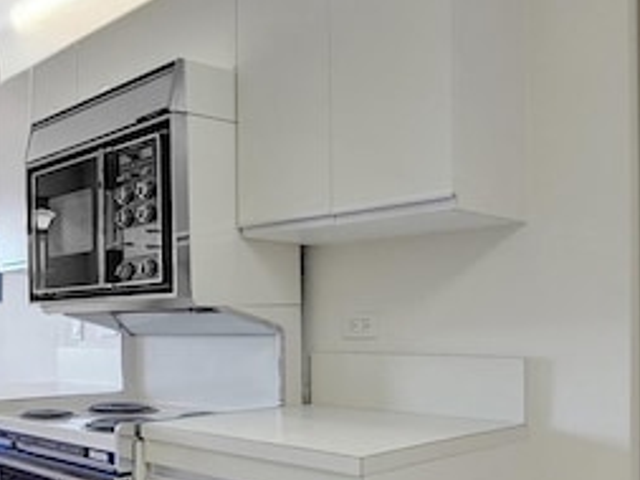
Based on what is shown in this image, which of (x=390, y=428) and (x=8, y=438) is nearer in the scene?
(x=390, y=428)

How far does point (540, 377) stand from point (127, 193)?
1.19 m

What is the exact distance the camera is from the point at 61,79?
8.83 feet

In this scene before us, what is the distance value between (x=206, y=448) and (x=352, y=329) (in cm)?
71

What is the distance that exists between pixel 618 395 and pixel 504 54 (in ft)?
2.71

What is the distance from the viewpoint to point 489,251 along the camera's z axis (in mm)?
2111

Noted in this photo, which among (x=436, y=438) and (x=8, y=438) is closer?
(x=436, y=438)

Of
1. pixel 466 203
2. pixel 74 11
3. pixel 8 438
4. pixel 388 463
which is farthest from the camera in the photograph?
pixel 74 11

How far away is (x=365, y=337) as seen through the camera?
7.60 ft

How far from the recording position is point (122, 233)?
224 cm

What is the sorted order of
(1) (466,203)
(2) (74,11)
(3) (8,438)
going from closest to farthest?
(1) (466,203) < (3) (8,438) < (2) (74,11)

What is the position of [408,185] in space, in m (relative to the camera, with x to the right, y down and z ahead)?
(0.18, -0.11, 1.85)

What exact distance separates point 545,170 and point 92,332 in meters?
1.95

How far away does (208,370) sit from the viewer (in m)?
2.60

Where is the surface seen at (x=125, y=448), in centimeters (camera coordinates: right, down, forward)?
(-49, 53, 191)

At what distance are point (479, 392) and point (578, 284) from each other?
0.35 metres

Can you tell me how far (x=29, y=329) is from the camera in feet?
11.9

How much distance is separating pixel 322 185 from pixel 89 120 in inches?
33.4

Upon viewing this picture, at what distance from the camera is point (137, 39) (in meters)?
2.45

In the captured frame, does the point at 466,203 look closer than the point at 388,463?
No

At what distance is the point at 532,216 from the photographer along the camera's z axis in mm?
2051

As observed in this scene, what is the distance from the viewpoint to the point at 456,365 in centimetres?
211

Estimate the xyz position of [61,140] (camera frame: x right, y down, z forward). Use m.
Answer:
(-0.84, -0.33, 2.49)
